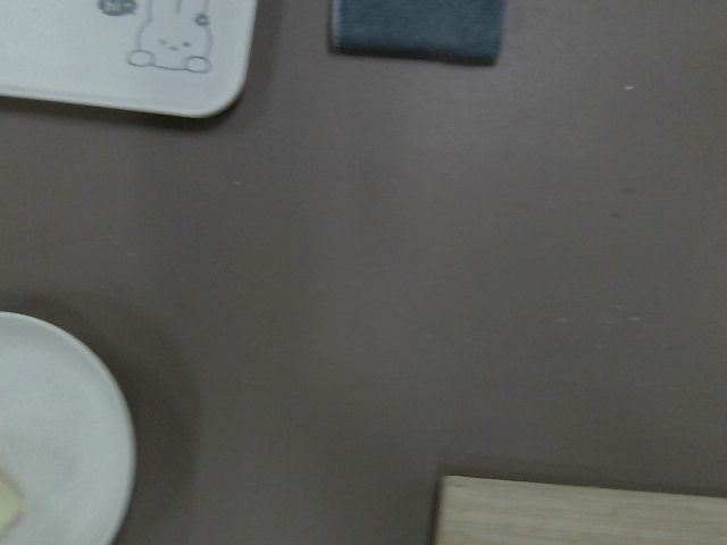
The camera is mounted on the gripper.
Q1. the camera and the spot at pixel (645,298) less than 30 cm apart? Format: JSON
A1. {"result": false}

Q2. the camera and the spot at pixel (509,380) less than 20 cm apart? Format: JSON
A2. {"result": false}

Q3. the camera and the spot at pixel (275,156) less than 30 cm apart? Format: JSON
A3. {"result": false}

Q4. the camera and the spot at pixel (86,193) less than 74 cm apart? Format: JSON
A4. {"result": true}

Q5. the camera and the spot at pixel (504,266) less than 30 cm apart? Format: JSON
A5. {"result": false}

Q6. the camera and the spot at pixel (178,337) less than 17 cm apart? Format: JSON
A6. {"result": false}

